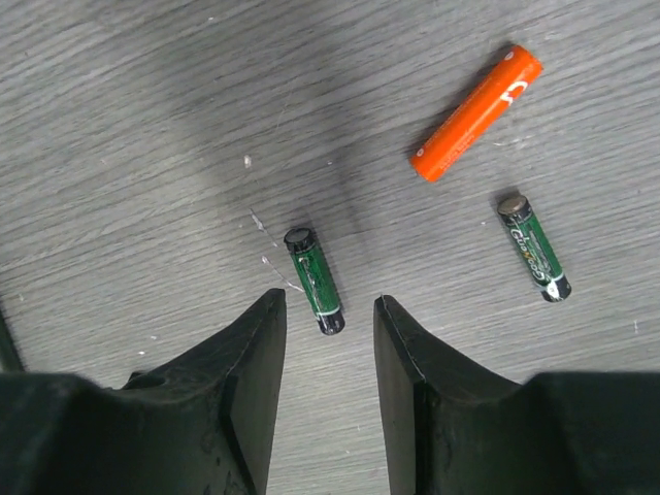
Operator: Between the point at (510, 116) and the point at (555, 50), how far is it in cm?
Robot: 2.0 cm
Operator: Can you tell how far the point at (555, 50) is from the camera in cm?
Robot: 12.2 cm
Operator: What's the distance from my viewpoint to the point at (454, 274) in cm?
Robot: 16.4 cm
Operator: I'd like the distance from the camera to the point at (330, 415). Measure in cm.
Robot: 21.0 cm
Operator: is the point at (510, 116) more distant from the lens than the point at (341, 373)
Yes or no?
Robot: No
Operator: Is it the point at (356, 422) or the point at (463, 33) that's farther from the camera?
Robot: The point at (356, 422)
